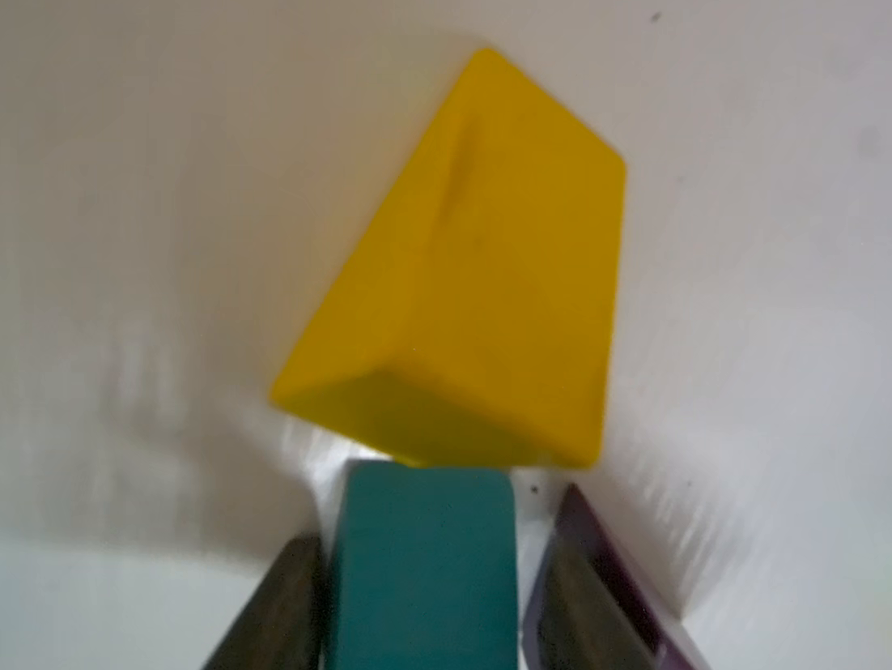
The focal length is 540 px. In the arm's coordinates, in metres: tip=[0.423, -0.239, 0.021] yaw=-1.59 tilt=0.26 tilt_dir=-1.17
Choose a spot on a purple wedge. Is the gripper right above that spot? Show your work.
Purple wedge: pixel (606, 559)
Spot straight below the gripper: (427, 546)
Gap right in the image ~ 0.028 m
Gap up in the image ~ 0.005 m (measured parallel to the ground, though from here the point appears below the landing spot)
Image right, in the arm's axes = (cos(yaw), sin(yaw)) = (cos(-1.59), sin(-1.59)) = (-0.019, -1.000)
Image up, in the arm's axes = (-sin(yaw), cos(yaw)) = (1.000, -0.019)
Move = gap right * image right + gap up * image up = 0.028 * (-0.019, -1.000) + 0.005 * (1.000, -0.019) = (0.004, -0.028) m
Target = tip + move = (0.423, -0.239) + (0.004, -0.028) = (0.427, -0.267) m
Length of the move = sqrt(0.004**2 + (-0.028)**2) = 0.028 m
Lined up (within 0.02 m)? 0.028 >= 0.02, so no
